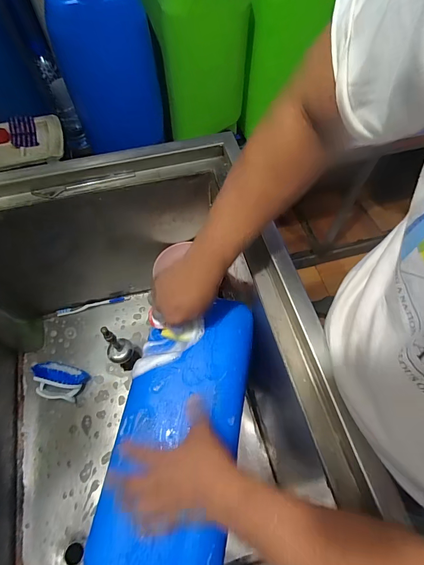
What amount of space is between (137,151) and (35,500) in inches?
28.69

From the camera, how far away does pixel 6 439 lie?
0.742 meters

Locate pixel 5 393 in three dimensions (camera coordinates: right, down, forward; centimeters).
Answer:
(-48.3, 26.0, 78.3)

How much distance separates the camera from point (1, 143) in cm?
72.6

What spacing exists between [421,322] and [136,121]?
2.485 ft

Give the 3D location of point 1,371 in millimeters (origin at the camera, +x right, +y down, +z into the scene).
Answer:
(-494, 208, 786)

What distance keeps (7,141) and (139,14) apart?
39.9 cm

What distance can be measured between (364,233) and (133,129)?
1.336 metres

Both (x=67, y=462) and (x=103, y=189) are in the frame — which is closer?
(x=103, y=189)

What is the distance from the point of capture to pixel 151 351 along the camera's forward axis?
530mm

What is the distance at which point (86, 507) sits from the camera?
696mm

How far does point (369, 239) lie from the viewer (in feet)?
5.466

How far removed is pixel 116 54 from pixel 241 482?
2.396ft

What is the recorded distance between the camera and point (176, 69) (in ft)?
2.323

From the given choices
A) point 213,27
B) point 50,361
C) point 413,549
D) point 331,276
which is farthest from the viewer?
point 331,276

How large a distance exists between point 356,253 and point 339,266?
16.0 cm

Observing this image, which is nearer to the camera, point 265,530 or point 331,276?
point 265,530

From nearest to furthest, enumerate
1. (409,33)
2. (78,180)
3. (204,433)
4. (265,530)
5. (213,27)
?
(409,33) < (265,530) < (204,433) < (78,180) < (213,27)

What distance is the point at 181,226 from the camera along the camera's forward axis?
2.287 feet

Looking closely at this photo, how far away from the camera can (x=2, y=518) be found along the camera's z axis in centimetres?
67.2

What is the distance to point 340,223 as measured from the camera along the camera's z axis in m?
1.681

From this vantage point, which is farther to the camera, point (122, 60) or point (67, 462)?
point (67, 462)

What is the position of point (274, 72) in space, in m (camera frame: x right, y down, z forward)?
(0.153, -0.514, 0.782)
